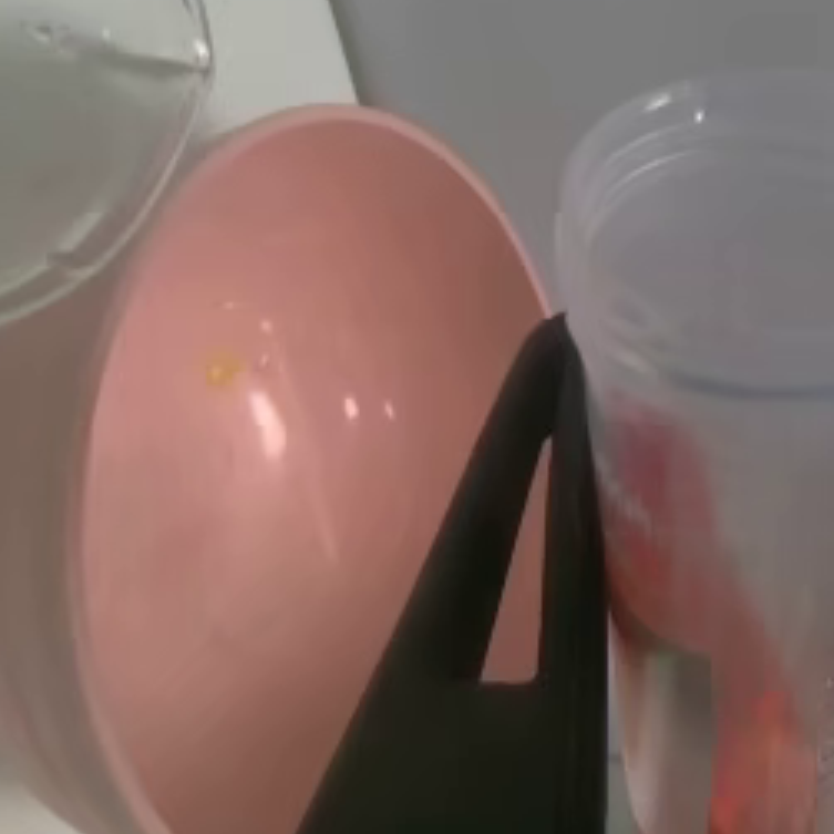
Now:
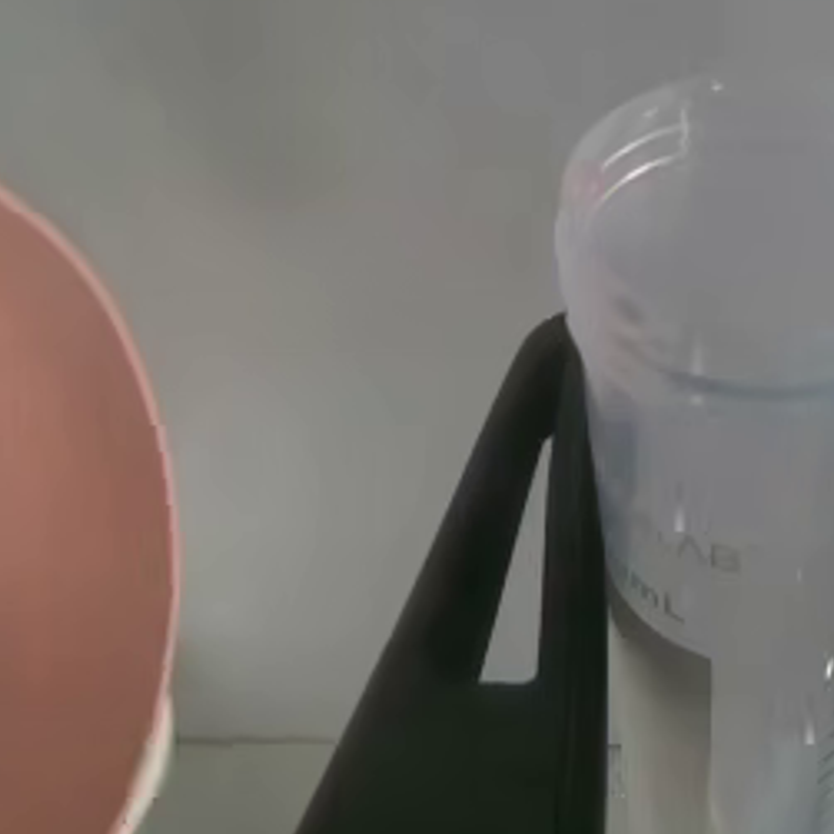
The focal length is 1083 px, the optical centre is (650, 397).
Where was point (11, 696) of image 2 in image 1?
hidden
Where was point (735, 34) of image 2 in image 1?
out of view
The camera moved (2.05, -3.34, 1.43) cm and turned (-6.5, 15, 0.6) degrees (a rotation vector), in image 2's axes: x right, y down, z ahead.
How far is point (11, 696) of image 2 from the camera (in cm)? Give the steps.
Match in image 1: hidden, so can't triangulate
Depth by eye ≈ 21.9 cm
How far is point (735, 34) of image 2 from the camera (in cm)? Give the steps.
Match in image 1: out of view, so can't triangulate
Depth by eye ≈ 23.5 cm
